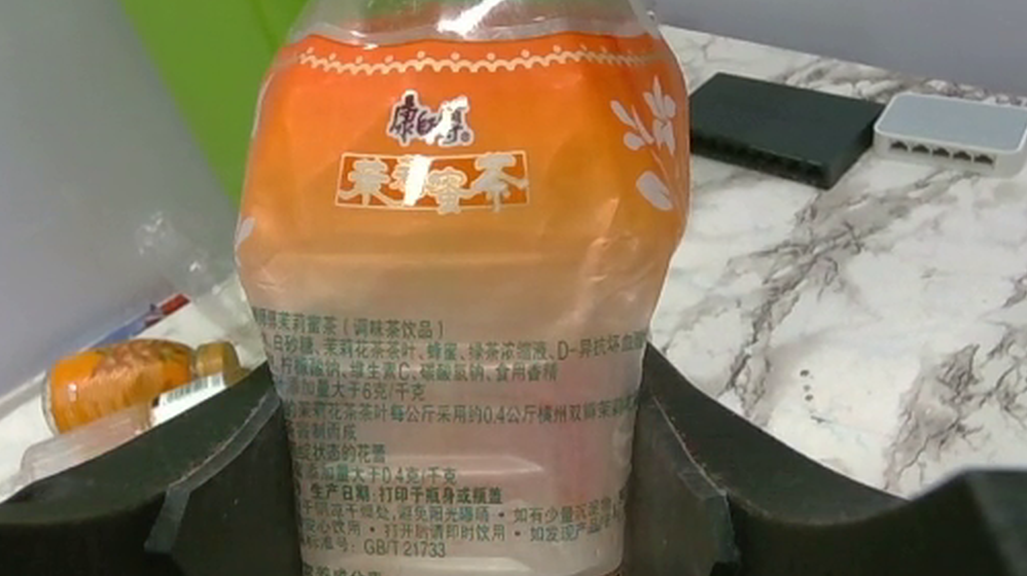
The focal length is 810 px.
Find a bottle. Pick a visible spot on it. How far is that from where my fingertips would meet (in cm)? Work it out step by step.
Where the fingertips would meet: at (474, 340), depth ≈ 14.9 cm
Bottle: at (466, 212), depth ≈ 9.9 cm
Ahead = object depth - fingertip depth = 9.9 - 14.9 = -5.0 cm
Right of the fingertips ≈ 0.1 cm
Down from the fingertips ≈ -2.2 cm
Straight-line distance = √(ahead² + right² + down²) = √((-5.0)² + 0.1² + (-2.2)²) = 5.5 cm
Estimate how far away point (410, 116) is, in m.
0.102
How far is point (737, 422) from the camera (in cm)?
9.7
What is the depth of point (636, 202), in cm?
10.3
